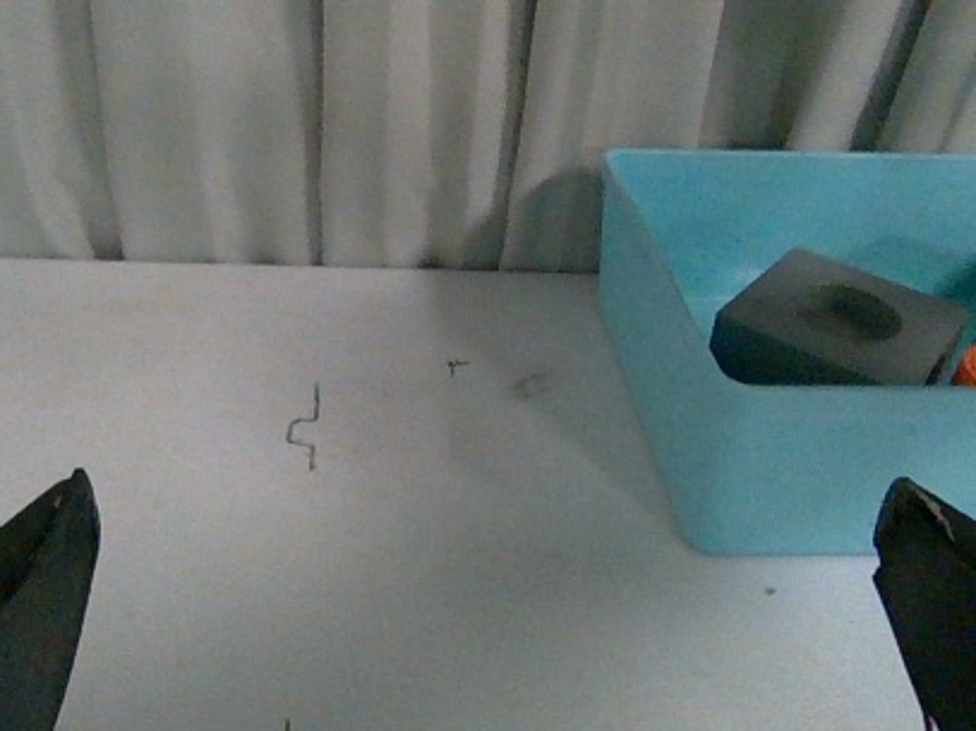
distance from fingertips to the gray cube at [816, 322] = 40.3 centimeters
